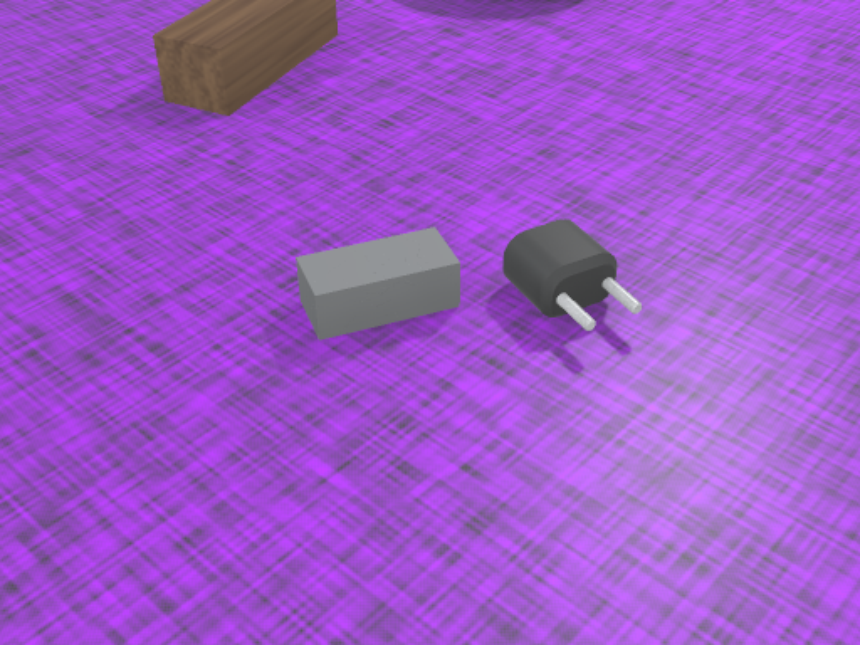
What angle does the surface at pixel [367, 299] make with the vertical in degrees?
0
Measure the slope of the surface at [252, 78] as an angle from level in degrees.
90
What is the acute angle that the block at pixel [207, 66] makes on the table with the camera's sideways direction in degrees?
64
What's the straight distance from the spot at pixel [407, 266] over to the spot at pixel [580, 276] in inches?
2
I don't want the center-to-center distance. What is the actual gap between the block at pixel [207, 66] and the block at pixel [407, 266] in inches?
6
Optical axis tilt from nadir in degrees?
52
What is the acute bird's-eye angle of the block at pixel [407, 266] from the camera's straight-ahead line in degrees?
69
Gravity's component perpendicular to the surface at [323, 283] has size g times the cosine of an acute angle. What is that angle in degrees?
0
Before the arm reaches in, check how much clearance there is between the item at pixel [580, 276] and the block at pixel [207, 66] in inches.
7
